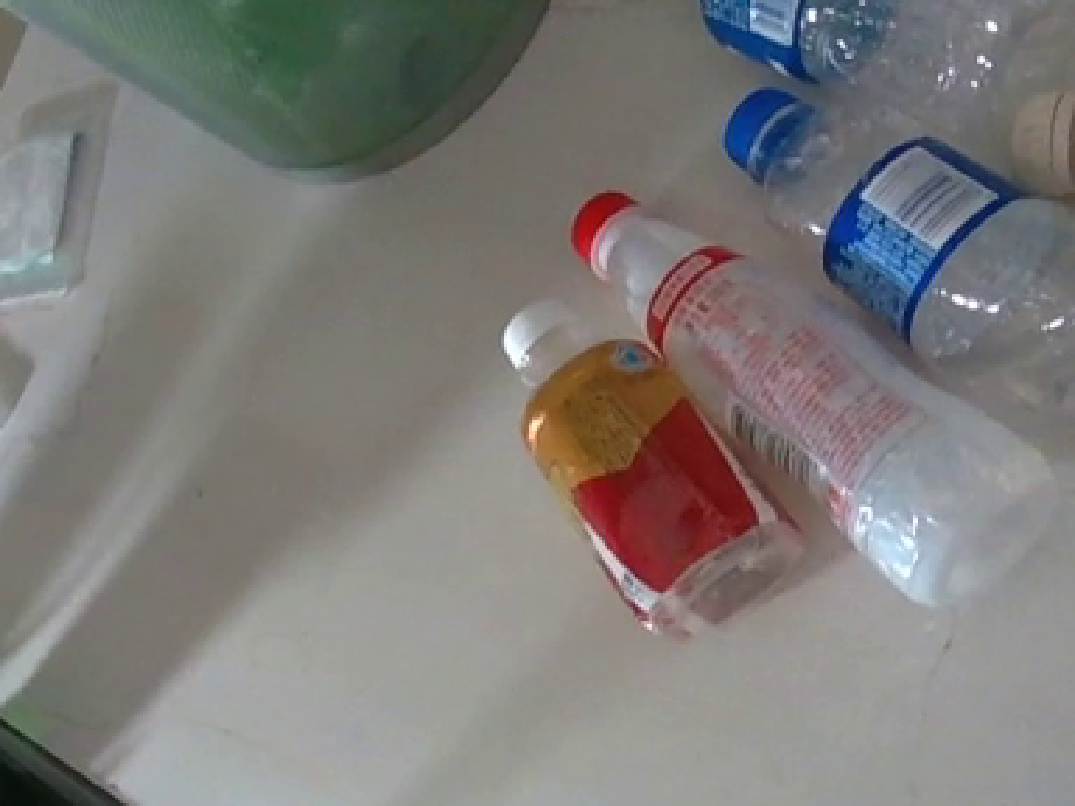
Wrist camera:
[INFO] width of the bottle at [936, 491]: 0.049 metres.
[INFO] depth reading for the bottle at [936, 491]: 0.304 metres.
